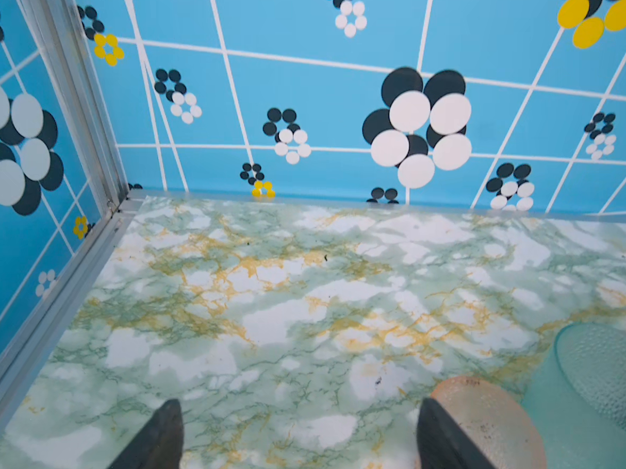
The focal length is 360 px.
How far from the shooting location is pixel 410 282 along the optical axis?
443mm

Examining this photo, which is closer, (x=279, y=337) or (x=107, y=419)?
(x=107, y=419)

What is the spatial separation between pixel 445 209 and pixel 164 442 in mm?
528

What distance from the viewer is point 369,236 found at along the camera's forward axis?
497mm

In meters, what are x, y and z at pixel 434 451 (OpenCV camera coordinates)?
(0.027, 0.046, 0.086)

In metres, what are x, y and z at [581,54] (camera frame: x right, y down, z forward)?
(0.338, -0.214, 0.453)

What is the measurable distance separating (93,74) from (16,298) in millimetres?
279

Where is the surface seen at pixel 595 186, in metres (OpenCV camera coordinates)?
(0.436, -0.071, 0.570)

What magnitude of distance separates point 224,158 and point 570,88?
1.588 feet

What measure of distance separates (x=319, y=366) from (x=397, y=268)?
16.4 centimetres

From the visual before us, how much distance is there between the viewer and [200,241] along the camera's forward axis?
469mm

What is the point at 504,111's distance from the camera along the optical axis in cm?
49.9

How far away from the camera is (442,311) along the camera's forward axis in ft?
1.364

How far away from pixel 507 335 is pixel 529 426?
0.159m

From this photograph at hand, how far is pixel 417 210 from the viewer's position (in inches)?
21.63

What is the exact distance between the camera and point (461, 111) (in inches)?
19.63

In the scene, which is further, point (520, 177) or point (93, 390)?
point (520, 177)

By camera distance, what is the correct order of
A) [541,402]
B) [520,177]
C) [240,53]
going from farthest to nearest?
1. [520,177]
2. [240,53]
3. [541,402]

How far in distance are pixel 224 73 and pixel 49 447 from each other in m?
0.413

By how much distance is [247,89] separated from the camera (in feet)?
1.555

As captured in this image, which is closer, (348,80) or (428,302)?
(428,302)

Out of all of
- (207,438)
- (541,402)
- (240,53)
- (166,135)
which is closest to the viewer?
(541,402)

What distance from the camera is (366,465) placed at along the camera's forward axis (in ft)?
0.992
